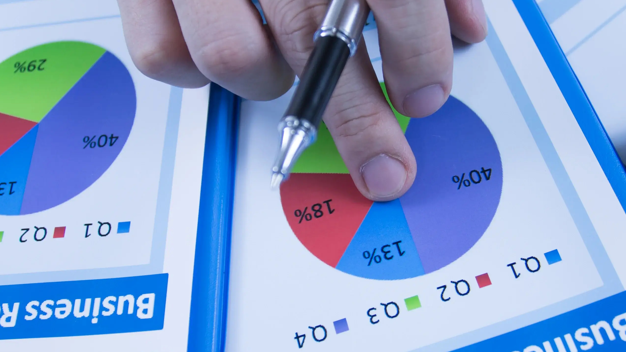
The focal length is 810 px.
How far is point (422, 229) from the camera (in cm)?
27.3
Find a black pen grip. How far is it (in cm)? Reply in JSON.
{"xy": [319, 79], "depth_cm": 24.8}
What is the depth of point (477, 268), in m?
0.264
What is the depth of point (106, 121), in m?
0.312
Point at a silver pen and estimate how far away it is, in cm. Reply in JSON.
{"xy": [342, 23], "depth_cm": 25.9}
